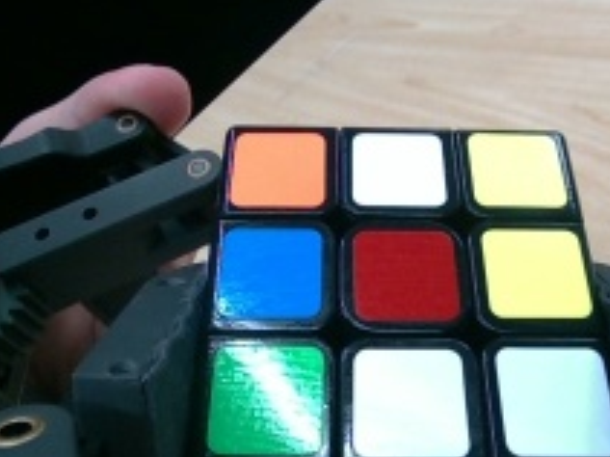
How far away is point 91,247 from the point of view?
12.7cm

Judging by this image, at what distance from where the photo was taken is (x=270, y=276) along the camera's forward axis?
0.09 m

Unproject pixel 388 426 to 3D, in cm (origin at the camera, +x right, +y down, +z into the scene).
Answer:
(1.0, 2.5, 7.6)

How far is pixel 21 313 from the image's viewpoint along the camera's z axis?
0.12 meters

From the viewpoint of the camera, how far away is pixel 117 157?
0.455ft

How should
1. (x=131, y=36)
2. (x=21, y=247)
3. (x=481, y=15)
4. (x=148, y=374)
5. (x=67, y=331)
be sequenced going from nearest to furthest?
(x=148, y=374) → (x=21, y=247) → (x=67, y=331) → (x=481, y=15) → (x=131, y=36)

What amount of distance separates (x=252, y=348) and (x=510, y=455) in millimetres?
35

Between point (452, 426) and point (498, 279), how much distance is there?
0.02 meters

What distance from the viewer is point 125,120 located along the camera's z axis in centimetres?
14.0

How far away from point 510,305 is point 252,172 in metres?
0.04

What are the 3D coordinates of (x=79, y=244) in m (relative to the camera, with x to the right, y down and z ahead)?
(-0.044, 0.003, 0.126)

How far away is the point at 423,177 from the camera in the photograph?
0.10 metres

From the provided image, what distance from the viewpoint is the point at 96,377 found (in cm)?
6.6

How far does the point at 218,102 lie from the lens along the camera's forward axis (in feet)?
1.65

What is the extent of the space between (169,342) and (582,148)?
0.27m

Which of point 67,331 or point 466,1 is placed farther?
point 466,1

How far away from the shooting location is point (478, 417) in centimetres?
7.6

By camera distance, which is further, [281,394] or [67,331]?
[67,331]

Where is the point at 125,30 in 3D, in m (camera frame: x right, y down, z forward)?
(-0.251, -0.278, 0.920)

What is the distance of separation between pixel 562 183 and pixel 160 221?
0.252ft

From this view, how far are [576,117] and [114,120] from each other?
24.8 cm

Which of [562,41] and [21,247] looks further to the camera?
[562,41]

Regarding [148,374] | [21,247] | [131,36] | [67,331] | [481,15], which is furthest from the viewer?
[131,36]
